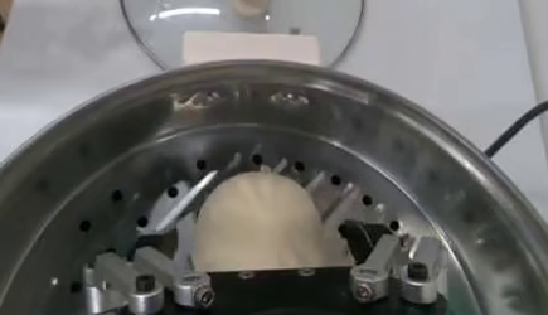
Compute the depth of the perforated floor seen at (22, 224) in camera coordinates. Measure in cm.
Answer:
20.0
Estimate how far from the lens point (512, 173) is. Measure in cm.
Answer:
47.0
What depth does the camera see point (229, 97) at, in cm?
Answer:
22.7
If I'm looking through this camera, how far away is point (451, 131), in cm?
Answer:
21.6
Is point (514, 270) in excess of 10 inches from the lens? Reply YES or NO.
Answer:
NO
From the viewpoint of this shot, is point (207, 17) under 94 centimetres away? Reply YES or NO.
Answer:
YES
